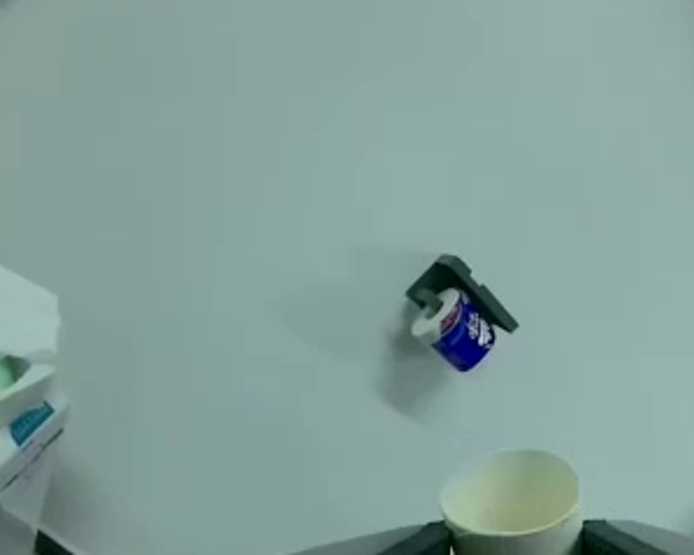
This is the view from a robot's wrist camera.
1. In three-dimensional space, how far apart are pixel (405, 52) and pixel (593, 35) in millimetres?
417
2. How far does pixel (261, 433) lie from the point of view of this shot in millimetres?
640
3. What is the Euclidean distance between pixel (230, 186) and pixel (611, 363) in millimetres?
866
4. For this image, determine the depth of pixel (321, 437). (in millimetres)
646
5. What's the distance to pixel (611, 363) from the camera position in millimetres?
650
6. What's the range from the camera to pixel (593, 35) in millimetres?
579
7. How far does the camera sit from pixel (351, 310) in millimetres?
626
